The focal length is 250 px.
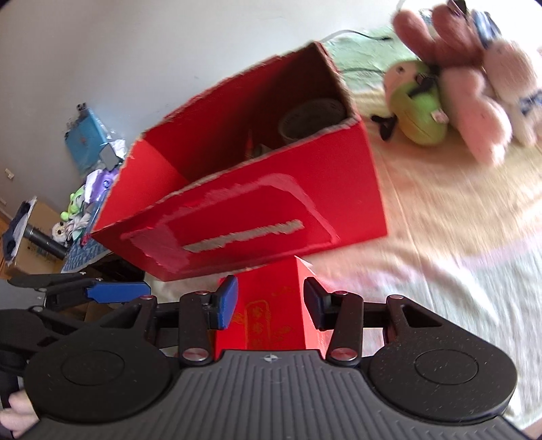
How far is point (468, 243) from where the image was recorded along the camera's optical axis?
6.60 inches

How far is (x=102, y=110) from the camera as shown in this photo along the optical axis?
26.66 inches

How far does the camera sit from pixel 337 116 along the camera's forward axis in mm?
283

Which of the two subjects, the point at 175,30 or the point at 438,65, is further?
the point at 175,30

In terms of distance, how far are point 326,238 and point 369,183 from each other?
0.228 ft

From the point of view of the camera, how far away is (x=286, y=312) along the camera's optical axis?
174 mm

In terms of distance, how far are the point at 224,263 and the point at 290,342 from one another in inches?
4.82

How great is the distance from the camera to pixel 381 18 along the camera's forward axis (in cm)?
44.9

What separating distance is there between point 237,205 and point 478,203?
0.217 metres

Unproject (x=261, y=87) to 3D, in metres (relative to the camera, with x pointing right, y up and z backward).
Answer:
(-0.015, 0.162, -0.279)

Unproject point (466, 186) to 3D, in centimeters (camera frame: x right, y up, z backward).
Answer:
(18.9, 3.2, -19.2)

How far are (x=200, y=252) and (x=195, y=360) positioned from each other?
192 mm

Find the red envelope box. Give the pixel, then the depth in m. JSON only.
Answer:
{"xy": [271, 305], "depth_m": 0.183}

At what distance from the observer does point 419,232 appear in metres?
0.197

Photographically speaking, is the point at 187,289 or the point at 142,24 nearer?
the point at 187,289

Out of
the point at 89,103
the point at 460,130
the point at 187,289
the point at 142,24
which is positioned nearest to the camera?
the point at 460,130

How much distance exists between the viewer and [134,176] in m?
0.308

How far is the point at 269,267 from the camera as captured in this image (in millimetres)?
201
